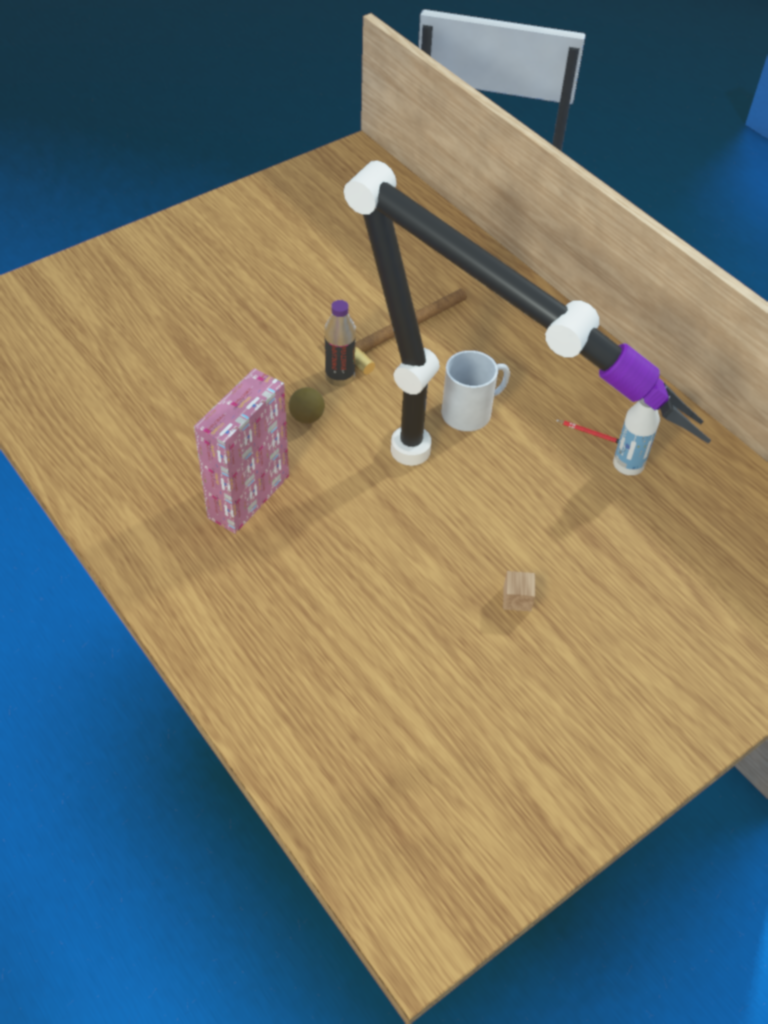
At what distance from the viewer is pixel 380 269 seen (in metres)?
1.681

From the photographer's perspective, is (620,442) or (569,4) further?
(569,4)

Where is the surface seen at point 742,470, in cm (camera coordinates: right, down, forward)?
(62.7, -7.3, 197.7)

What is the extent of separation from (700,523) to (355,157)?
1.173 metres

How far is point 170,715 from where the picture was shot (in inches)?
101.59

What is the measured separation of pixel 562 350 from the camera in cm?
151.6

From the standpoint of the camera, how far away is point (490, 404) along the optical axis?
199.0 cm

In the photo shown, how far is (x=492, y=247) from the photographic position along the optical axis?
233.2cm

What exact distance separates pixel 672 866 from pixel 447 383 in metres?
1.182

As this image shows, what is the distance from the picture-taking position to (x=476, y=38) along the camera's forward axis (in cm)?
290.4

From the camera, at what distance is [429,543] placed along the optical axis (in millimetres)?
1858

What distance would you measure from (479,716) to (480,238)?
43.62 inches

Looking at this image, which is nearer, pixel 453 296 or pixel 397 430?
pixel 397 430

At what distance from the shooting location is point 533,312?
1.519m

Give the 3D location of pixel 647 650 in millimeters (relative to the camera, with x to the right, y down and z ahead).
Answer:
(407, 214, 1744)

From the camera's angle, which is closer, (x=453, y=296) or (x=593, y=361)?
(x=593, y=361)

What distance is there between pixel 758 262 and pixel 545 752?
2.512 meters
